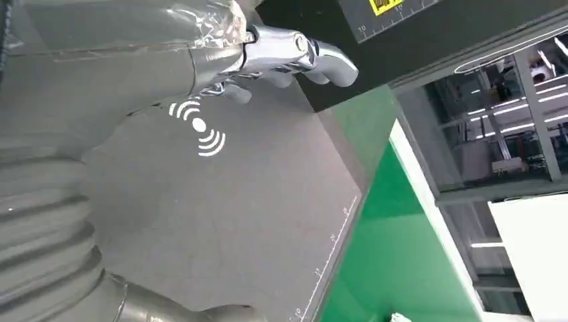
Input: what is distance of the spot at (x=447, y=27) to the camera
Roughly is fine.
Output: 255mm
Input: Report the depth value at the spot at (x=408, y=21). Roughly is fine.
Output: 266mm
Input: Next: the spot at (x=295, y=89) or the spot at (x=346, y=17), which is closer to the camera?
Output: the spot at (x=346, y=17)
